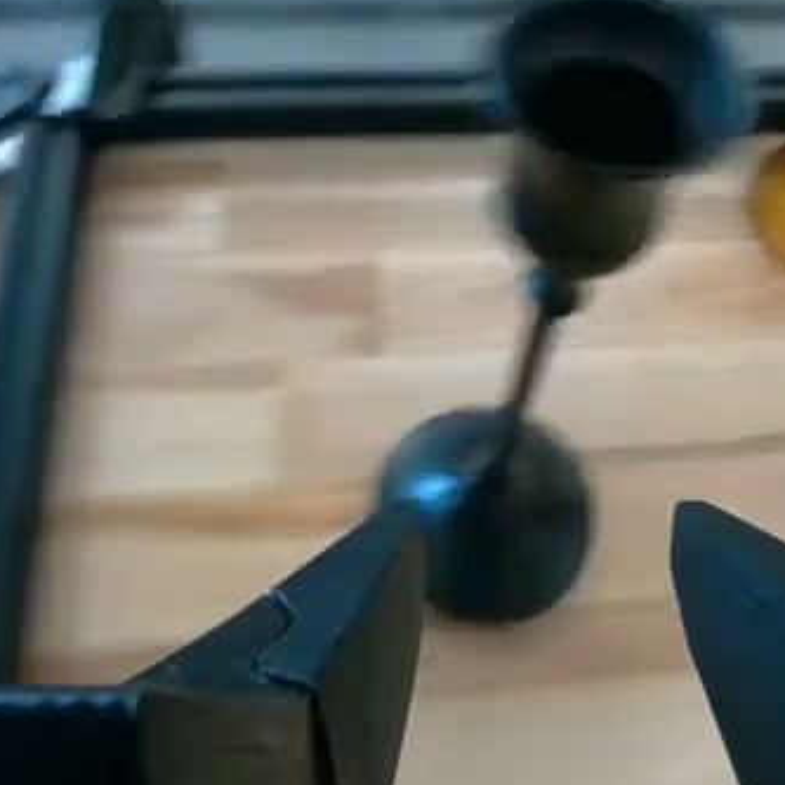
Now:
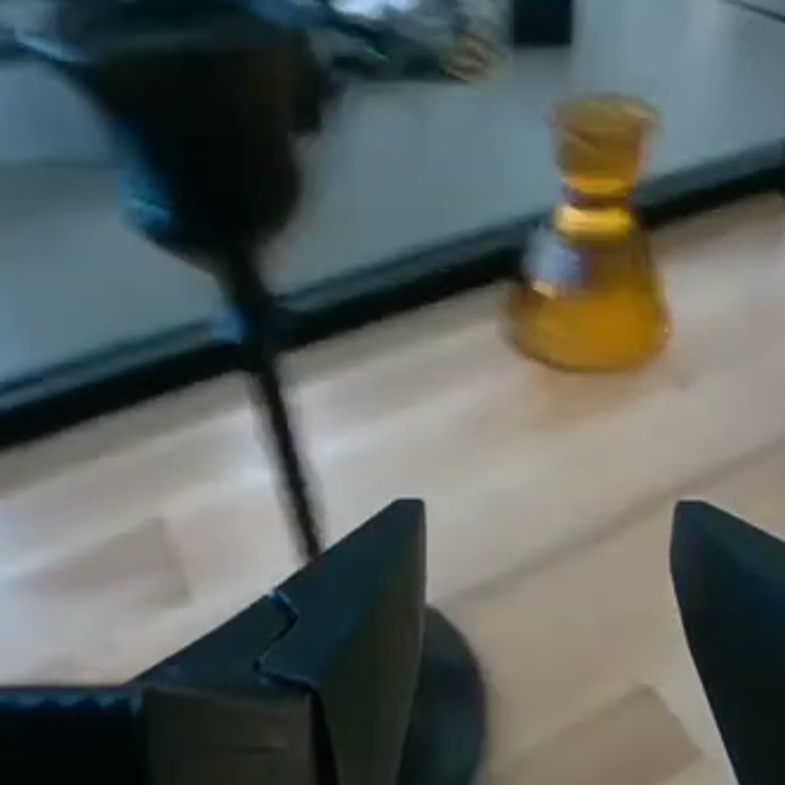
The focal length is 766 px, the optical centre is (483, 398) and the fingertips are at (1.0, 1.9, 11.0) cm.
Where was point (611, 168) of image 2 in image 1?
out of view
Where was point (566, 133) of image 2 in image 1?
out of view
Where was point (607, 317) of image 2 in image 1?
out of view
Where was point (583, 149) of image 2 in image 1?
out of view
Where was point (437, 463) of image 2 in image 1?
[617, 312]
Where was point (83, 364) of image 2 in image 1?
[340, 83]
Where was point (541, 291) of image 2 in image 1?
out of view
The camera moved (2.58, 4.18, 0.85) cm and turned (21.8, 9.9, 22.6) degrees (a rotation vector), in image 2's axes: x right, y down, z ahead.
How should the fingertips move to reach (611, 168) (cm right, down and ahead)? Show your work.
In image 1: out of view, so can't triangulate
Depth by eye ≈ 27.0 cm
Right of the camera = (x - centre x) · depth / focal length = (611 - 483) · 27.0 / 766 = 4.5 cm
Down from the camera = (y - centre y) · depth / focal length = (168 - 398) · 27.0 / 766 = -8.1 cm
Offset = (right, down, depth) - fingertips = (4.5, -8.1, 27.0) - (1.0, 1.9, 11.0) = (3.5, -10.0, 16.0) cm
Would the fingertips close on that exact spot? no
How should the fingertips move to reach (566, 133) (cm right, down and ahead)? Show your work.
In image 1: out of view, so can't triangulate
Depth by eye ≈ 26.6 cm
Right of the camera = (x - centre x) · depth / focal length = (566 - 483) · 26.6 / 766 = 2.9 cm
Down from the camera = (y - centre y) · depth / focal length = (133 - 398) · 26.6 / 766 = -9.2 cm
Offset = (right, down, depth) - fingertips = (2.9, -9.2, 26.6) - (1.0, 1.9, 11.0) = (1.9, -11.1, 15.6) cm
Would the fingertips close on that exact spot? no
